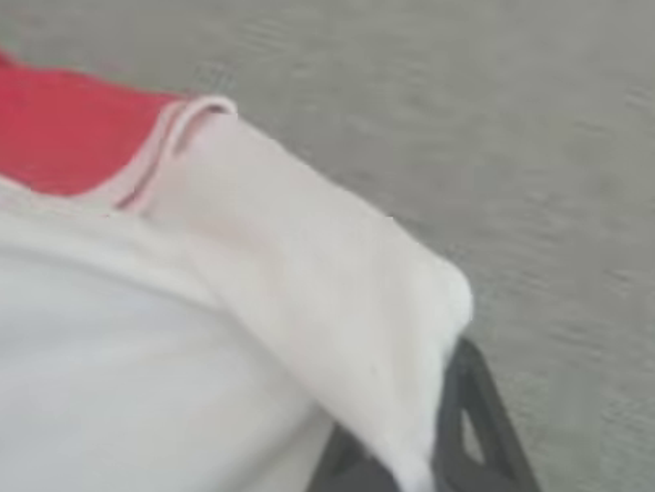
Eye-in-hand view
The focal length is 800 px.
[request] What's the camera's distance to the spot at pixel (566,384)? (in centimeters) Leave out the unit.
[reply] 16.2
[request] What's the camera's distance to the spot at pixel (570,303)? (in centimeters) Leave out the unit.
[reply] 17.0
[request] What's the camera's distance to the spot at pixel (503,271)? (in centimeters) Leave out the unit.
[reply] 17.3
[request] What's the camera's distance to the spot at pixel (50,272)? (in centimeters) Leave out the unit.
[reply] 13.9
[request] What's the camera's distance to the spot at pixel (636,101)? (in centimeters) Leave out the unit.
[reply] 19.4
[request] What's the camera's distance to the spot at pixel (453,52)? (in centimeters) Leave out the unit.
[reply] 20.1
